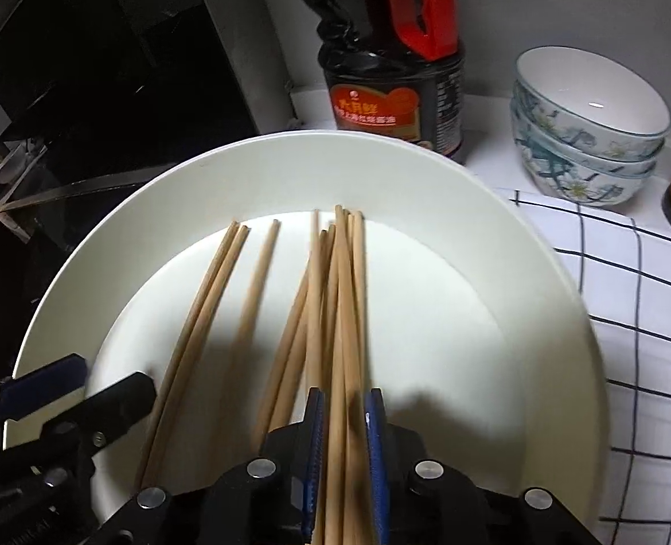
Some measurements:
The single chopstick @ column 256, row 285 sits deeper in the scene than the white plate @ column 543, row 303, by 0.084m.
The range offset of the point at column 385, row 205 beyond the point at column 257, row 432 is 0.047m.
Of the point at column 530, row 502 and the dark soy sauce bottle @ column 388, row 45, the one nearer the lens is the point at column 530, row 502.
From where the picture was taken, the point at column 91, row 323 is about 0.199m away.
